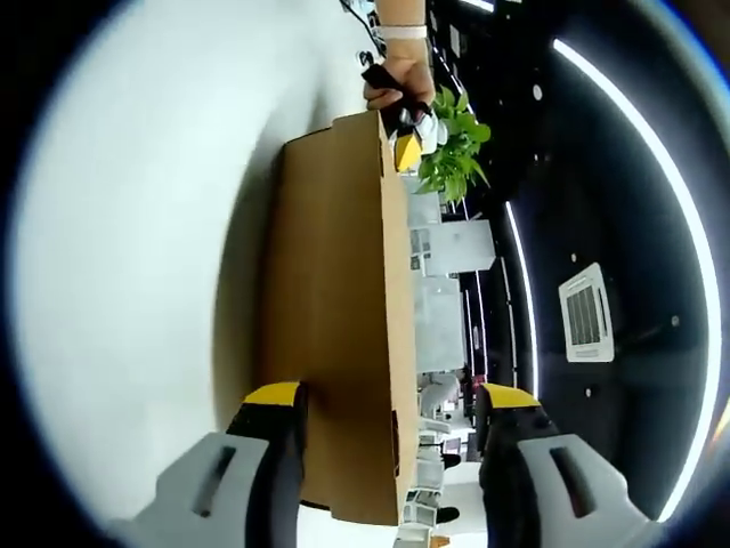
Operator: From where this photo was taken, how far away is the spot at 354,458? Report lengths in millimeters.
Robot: 100 millimeters
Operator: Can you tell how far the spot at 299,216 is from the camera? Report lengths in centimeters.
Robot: 16.1 centimeters
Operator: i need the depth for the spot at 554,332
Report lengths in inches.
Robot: 112.9 inches
